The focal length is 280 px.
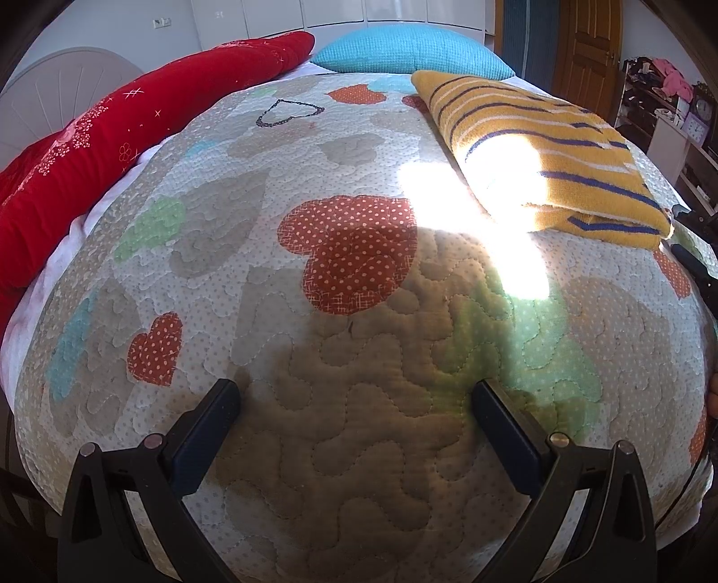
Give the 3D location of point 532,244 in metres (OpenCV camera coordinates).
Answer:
(0.106, -0.034, 0.139)

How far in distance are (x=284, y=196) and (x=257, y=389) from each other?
14.1 centimetres

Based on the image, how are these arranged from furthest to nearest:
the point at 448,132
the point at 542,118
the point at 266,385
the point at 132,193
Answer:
the point at 132,193, the point at 448,132, the point at 542,118, the point at 266,385

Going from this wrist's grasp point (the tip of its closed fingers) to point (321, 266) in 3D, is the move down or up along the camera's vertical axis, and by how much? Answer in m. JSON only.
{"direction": "up", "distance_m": 0.053}

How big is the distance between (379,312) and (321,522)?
92mm

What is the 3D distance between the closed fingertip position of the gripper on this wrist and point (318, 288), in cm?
4.5

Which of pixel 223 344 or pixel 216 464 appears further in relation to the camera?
pixel 223 344

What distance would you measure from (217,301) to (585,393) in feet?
0.626

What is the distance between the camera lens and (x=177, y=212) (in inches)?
7.88

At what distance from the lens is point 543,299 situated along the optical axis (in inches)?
4.61

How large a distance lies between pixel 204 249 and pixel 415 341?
5.79 inches

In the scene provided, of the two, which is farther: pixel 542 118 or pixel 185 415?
pixel 542 118

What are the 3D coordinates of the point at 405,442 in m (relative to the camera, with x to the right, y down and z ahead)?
(0.018, 0.052, 0.091)

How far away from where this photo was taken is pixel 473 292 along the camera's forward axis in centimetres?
12.4

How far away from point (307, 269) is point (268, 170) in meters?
0.136

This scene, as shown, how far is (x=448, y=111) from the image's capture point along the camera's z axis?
179 mm

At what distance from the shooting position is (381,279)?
134 mm

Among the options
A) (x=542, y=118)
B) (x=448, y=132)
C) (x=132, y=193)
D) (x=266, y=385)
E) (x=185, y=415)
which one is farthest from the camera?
(x=132, y=193)

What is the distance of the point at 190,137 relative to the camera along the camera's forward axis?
0.320 meters

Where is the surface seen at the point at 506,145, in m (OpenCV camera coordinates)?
(0.089, -0.092, 0.126)

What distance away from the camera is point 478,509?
72 millimetres

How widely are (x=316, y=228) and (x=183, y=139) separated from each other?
364 mm

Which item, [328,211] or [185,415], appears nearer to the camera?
[185,415]

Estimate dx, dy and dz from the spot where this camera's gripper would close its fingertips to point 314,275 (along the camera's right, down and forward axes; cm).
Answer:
(-2.1, -4.8, 1.0)

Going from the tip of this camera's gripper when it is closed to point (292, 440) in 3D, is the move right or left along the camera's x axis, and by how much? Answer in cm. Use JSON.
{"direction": "left", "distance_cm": 2.4}

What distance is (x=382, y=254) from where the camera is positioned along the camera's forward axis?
143mm

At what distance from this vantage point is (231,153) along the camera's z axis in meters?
0.259
